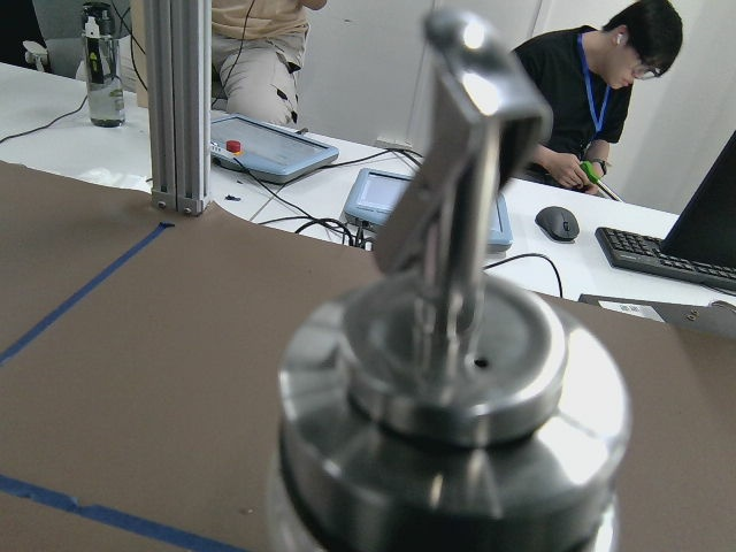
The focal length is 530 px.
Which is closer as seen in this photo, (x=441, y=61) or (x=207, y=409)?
(x=441, y=61)

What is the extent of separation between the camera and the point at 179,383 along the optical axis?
429 millimetres

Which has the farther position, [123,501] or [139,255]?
[139,255]

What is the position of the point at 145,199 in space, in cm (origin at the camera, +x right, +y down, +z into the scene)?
(-28.3, -9.5, 67.3)

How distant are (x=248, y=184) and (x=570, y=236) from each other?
0.619 metres

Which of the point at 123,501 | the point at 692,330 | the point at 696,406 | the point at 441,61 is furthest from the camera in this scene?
the point at 692,330

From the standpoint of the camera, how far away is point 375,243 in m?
0.169

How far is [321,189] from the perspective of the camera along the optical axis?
1.038 m

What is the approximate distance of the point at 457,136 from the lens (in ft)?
0.383

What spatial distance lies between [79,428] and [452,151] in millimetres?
369

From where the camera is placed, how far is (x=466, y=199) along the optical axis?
0.123 m

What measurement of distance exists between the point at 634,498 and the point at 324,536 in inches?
13.95

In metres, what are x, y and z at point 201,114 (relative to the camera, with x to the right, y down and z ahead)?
(-0.186, -0.177, 0.589)

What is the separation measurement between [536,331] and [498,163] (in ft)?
0.163

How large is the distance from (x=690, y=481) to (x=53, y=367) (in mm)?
519

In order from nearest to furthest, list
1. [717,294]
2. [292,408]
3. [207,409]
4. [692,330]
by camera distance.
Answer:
[292,408], [207,409], [692,330], [717,294]

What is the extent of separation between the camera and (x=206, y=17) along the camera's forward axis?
21.46 inches

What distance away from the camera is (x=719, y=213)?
66.1 centimetres

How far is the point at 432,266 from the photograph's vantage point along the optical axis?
0.135 m

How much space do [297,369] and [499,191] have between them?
0.244 ft

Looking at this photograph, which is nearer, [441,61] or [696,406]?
[441,61]

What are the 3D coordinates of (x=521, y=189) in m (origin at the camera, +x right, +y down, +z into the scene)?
(0.349, -0.195, 1.222)

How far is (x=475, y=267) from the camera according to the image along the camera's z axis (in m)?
0.133
